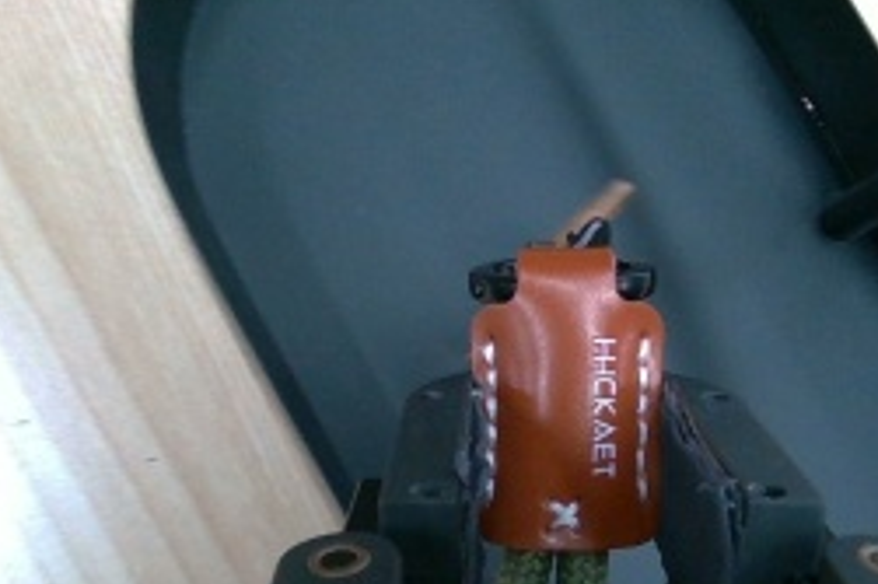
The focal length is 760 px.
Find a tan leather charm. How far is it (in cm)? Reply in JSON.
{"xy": [568, 340], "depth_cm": 8.9}
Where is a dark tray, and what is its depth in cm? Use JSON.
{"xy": [393, 120], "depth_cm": 19.2}
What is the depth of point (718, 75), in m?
0.199
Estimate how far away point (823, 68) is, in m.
0.189
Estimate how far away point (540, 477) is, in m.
0.091
